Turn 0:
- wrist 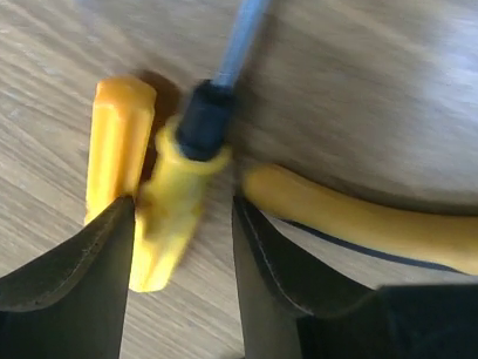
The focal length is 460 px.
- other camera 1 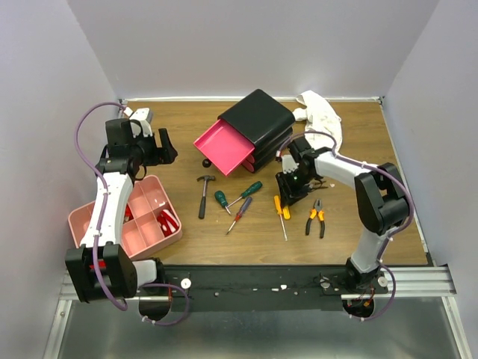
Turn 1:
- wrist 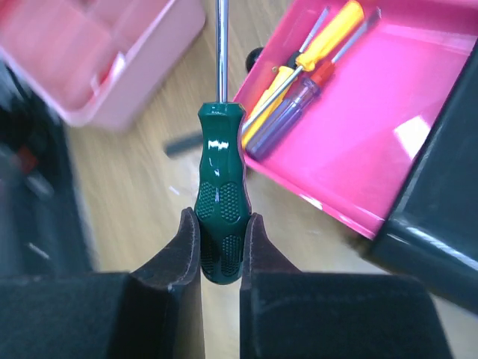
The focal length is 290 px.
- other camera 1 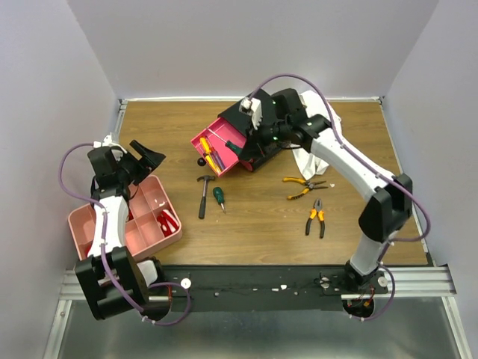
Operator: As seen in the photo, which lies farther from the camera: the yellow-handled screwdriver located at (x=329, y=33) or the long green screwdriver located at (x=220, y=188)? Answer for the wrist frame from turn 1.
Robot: the yellow-handled screwdriver
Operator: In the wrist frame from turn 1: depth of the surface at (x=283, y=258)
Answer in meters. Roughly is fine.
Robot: 0.09 metres
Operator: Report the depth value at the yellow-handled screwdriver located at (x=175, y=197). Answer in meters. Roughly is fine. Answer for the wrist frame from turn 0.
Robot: 0.14 metres
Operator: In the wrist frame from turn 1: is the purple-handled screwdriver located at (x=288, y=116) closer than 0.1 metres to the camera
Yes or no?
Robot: no
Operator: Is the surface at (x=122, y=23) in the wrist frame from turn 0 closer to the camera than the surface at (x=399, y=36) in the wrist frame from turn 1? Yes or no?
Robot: yes
